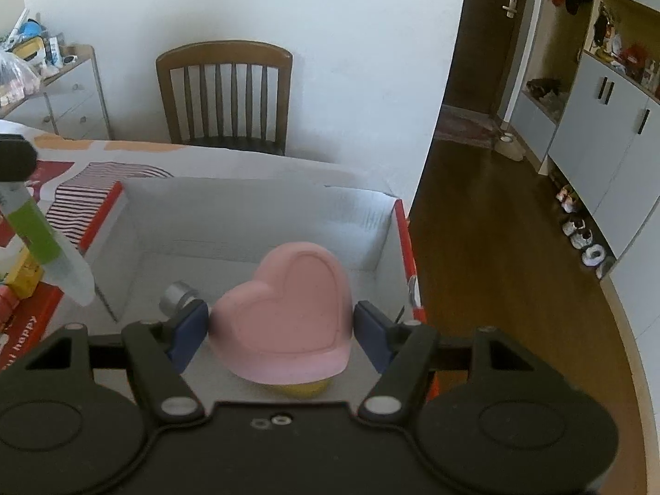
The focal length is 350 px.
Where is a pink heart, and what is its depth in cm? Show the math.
Pixel: (283, 327)
Edge pixels: (211, 313), (351, 313)
Size in pixels = 351 - 211 = 140 px
Physical size ≈ 5.5 cm
Depth = focal length × physical size / size in pixels = 350 × 5.5 / 140 = 13.8 cm
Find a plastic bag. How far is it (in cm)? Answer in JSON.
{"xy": [3, 76], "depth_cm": 70.3}
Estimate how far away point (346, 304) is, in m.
0.13
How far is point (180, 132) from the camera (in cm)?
121.2
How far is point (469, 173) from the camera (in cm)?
190.3
